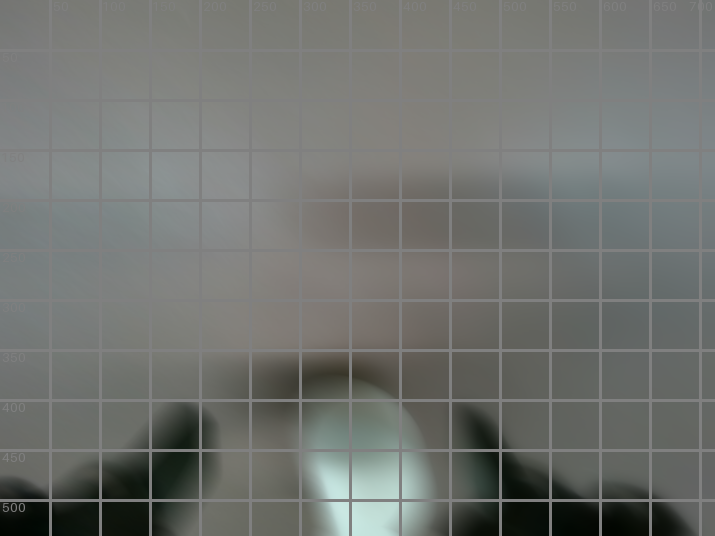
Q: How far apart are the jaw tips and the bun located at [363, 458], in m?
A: That's about 0.016 m.
